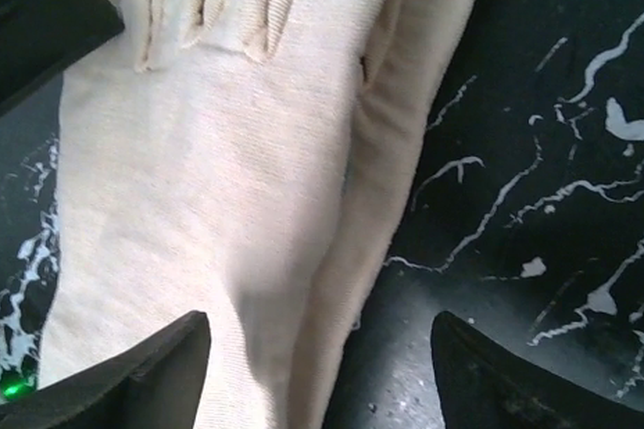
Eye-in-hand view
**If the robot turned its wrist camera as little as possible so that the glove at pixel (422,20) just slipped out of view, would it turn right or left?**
Left.

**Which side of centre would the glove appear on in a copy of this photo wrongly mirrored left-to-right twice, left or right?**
Right.

